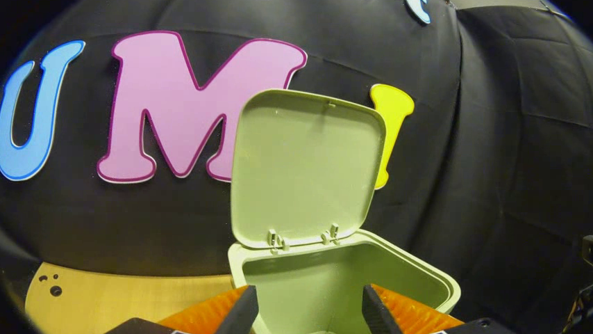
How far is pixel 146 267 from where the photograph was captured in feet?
1.272

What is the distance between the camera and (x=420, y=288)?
19.6 centimetres

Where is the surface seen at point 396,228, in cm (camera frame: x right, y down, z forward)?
(32.8, 22.4, 65.3)

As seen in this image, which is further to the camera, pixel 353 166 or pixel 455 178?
pixel 455 178

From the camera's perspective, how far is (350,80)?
449 mm

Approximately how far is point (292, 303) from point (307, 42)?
0.543 m

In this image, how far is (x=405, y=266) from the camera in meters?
0.222

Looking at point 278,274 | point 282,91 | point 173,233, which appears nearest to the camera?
point 282,91

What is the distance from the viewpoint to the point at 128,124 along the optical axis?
0.959ft

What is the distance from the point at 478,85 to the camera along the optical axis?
0.548 m

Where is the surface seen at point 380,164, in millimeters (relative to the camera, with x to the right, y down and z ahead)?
(115, -6, 292)

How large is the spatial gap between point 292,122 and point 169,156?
0.793 feet

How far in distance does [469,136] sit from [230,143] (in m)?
0.744

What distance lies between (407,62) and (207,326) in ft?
2.256

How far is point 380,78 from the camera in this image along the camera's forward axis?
478 millimetres

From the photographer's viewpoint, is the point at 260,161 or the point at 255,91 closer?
the point at 260,161

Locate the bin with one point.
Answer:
(347,296)

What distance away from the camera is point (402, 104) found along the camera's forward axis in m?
0.524
